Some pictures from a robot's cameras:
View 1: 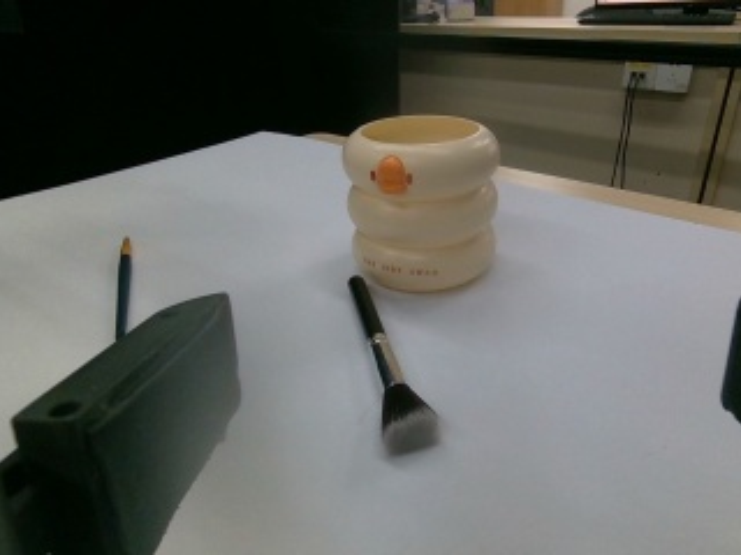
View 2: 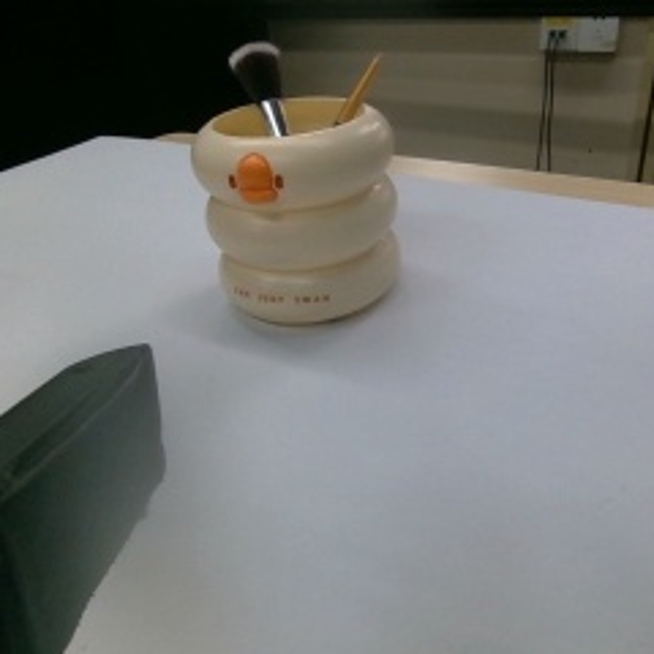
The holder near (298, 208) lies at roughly 27.6 cm from the camera.
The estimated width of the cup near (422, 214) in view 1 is 9.6 cm.
